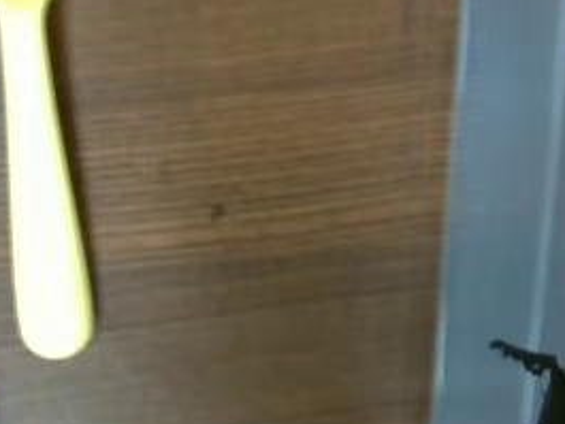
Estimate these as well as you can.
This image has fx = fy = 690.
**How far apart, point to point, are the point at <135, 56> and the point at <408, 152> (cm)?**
around 8.8 centimeters

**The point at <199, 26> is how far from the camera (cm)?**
around 19.9 centimeters

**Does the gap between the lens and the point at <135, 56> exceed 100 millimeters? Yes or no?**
yes

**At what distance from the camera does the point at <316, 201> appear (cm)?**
around 21.7 centimeters

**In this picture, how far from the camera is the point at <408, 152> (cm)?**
around 21.7 centimeters

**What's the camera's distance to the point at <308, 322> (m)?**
around 0.226 meters

